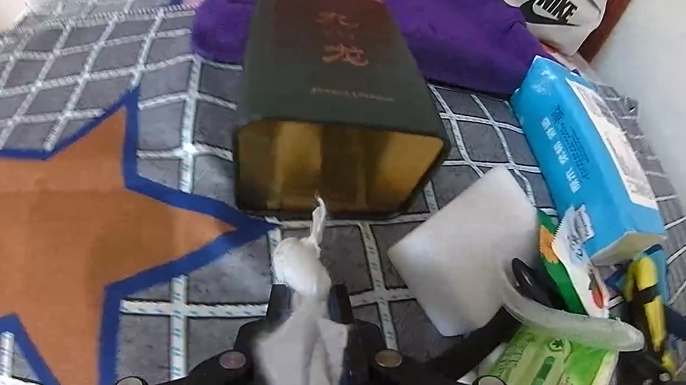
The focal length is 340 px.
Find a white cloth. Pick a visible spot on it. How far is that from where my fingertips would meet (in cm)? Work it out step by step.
Where the fingertips would meet: pixel (306, 298), depth ≈ 13.1 cm
White cloth: pixel (301, 356), depth ≈ 8.4 cm
Ahead = object depth - fingertip depth = 8.4 - 13.1 = -4.7 cm
Right of the fingertips ≈ -0.1 cm
Down from the fingertips ≈ 0.4 cm
Total distance = √(ahead² + right² + down²) = √((-4.7)² + (-0.1)² + 0.4²) = 4.7 cm
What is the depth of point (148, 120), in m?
0.167
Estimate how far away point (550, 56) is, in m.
0.274
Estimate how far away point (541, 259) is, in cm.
12.9
